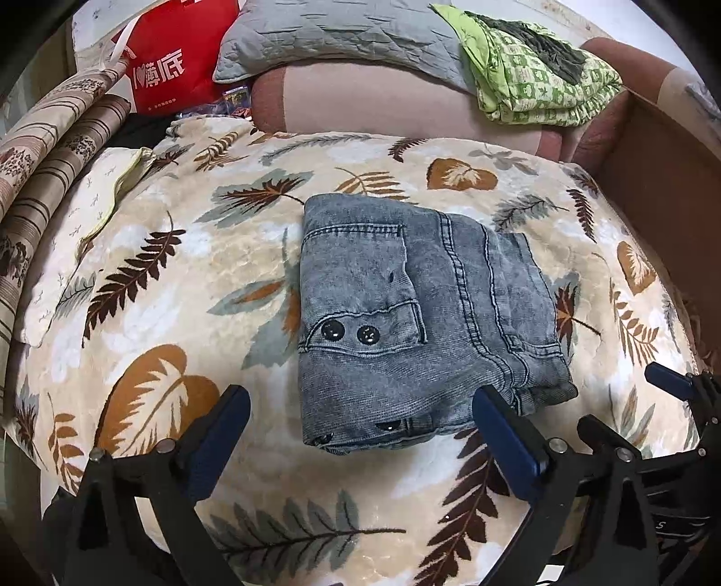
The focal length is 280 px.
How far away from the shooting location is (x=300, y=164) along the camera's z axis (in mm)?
392

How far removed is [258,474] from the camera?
154 millimetres

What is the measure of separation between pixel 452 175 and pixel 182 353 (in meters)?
0.442

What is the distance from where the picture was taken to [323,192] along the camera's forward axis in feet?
1.126

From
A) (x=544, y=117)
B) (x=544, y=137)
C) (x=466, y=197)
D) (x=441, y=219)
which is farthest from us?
(x=544, y=137)

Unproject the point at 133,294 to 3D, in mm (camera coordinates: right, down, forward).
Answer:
(-248, -17, 229)

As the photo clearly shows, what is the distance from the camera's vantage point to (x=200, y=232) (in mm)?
288

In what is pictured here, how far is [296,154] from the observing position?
0.415 m

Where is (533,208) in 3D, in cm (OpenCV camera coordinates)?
(27.2, -15.8, 34.8)

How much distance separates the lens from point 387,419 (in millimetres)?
142

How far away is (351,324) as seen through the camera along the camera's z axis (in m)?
0.177

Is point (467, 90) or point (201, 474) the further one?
point (467, 90)

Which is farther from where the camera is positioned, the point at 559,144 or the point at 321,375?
the point at 559,144

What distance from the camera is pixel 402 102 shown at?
475 mm

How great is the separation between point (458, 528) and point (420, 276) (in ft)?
0.618

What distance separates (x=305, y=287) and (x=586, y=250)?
343 mm

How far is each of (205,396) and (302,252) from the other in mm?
140
